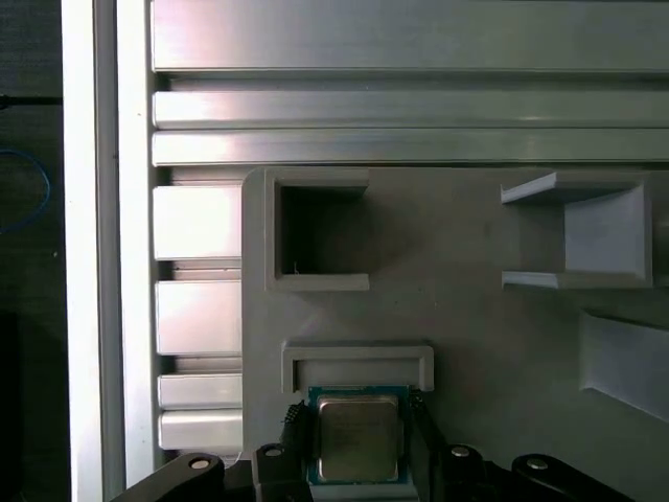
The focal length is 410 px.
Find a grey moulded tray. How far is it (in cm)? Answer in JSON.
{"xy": [589, 220], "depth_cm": 15.7}
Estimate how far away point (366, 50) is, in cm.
17.6
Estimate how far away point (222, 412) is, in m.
0.175
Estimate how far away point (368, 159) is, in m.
0.176
